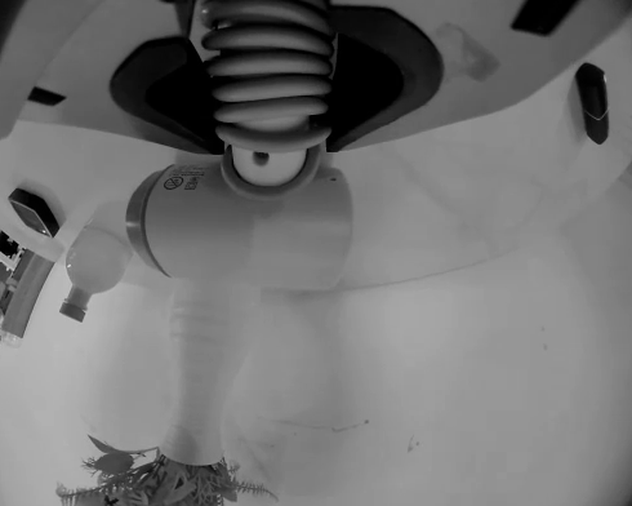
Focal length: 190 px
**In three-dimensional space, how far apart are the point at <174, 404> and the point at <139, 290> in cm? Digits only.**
33.8

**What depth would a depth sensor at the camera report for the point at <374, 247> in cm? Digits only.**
19.8

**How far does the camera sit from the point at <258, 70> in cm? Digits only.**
5.8

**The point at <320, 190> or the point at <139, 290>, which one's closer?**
point at <320, 190>

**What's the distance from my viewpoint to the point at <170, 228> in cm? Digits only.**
6.9

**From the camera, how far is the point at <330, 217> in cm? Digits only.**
8.1

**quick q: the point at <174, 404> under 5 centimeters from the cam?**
No

